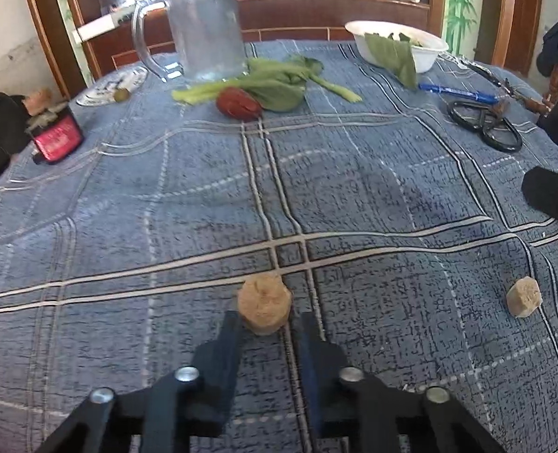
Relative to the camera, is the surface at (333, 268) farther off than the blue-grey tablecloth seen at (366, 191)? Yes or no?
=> No
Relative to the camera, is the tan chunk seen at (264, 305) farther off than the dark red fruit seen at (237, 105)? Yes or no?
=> No
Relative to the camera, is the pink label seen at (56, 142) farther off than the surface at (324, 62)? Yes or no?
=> No
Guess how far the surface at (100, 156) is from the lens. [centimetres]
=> About 23.9cm from the camera.
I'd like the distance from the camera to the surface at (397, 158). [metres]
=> It's roughly 0.200m from the lens.
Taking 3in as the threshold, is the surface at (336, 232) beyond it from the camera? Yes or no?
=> Yes
